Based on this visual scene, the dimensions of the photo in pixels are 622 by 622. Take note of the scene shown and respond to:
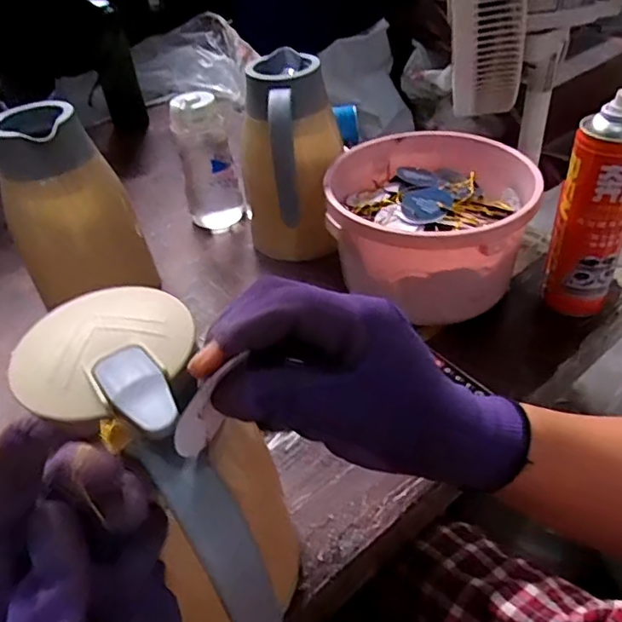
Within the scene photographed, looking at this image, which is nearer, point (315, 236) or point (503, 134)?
point (315, 236)

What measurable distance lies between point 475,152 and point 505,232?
184mm

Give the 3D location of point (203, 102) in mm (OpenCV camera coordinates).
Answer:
(-143, -276, 744)

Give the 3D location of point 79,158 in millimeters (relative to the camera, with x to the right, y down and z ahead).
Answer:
(-244, -160, 592)

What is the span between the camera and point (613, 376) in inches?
31.86

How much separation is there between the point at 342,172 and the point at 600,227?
305 mm

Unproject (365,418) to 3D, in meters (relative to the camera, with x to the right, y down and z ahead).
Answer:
(0.024, 0.047, 0.244)

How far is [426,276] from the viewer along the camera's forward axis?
1.852ft

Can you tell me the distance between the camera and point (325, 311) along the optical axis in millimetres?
241

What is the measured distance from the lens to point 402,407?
248 millimetres

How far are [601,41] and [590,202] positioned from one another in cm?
172.4

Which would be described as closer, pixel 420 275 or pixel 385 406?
pixel 385 406

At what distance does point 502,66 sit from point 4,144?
2.225ft

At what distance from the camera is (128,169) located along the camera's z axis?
1155mm

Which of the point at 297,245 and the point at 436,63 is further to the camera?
the point at 436,63

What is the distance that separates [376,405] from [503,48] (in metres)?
0.746

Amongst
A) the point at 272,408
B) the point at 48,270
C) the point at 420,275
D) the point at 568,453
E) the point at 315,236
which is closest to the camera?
the point at 272,408

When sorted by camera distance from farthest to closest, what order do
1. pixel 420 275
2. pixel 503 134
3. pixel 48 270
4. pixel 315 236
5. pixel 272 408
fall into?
pixel 503 134, pixel 315 236, pixel 48 270, pixel 420 275, pixel 272 408

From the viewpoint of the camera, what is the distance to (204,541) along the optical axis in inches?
9.44

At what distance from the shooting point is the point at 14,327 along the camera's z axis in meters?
0.682

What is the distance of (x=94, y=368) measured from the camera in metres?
0.253

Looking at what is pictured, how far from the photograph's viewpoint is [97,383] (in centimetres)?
24.7

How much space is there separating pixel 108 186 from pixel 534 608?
0.593m
